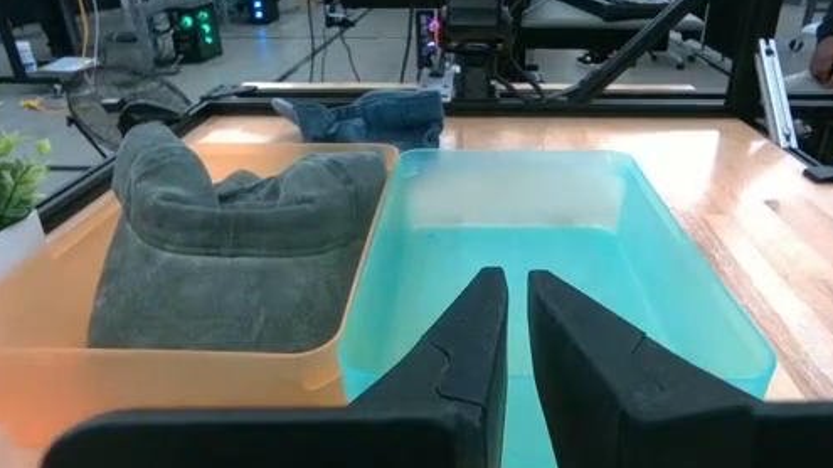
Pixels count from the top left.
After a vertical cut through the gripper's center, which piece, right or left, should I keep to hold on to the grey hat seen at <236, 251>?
left

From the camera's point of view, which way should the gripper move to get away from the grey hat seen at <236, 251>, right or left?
right

